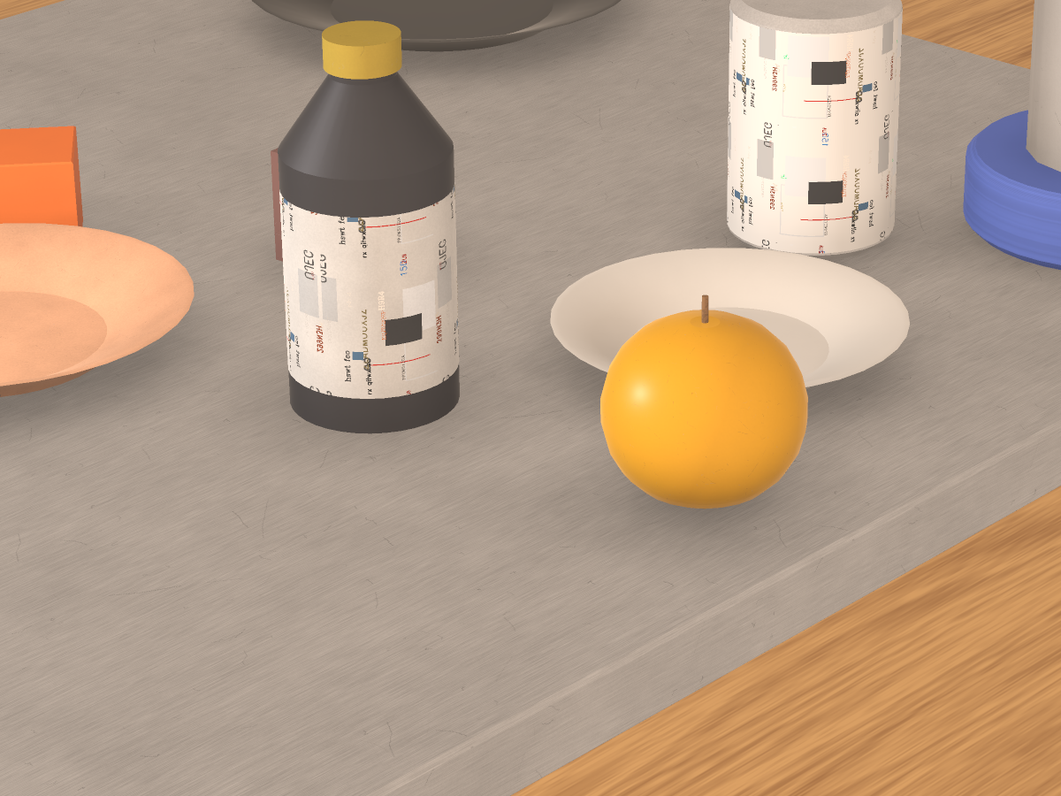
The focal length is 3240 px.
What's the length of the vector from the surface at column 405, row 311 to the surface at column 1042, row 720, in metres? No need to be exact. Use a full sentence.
Between the surface at column 405, row 311 and the surface at column 1042, row 720, the distance is 1.5 metres.
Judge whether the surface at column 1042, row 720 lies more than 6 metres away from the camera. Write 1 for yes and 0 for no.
0
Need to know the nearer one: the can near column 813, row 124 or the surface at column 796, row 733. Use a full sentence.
Measured from the camera, the closer of the can near column 813, row 124 and the surface at column 796, row 733 is the can near column 813, row 124.
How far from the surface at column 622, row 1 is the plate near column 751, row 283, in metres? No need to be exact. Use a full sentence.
In the real scene, the plate near column 751, row 283 and the surface at column 622, row 1 are separated by 0.4 metres, point to point.
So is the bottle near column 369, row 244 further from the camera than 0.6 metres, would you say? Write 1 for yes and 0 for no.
1
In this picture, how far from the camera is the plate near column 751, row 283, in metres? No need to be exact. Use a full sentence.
The depth of the plate near column 751, row 283 is 1.4 metres.
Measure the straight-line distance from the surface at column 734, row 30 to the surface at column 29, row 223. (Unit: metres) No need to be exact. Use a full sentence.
The direct distance between the surface at column 734, row 30 and the surface at column 29, row 223 works out to 0.3 metres.
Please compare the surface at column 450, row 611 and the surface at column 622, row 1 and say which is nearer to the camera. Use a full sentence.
Between the surface at column 450, row 611 and the surface at column 622, row 1, the one that comes first in depth is the surface at column 450, row 611.
